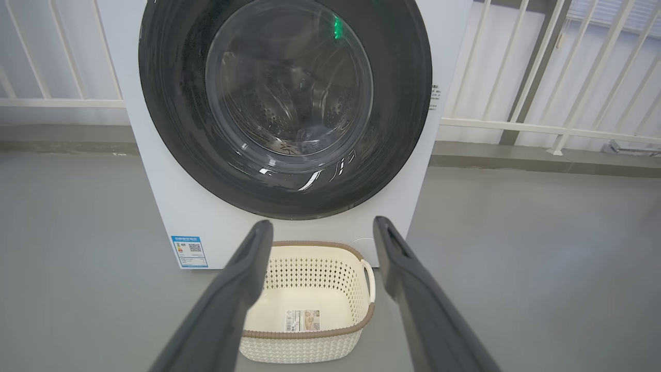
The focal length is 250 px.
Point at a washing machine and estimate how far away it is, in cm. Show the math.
Pixel: (285, 91)
Edges: (134, 134), (435, 134)
Apparent span = 435 − 134 = 301 px
Physical span ≈ 55.8 cm
Distance = focal length × physical span / apparent span = 250 × 55.8 / 301 = 46.3 cm
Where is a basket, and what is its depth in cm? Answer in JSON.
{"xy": [315, 282], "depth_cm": 60.1}
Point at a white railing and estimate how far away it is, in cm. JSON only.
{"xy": [565, 129], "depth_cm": 137.3}
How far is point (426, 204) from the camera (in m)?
0.988
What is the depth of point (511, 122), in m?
1.361
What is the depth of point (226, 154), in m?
0.467
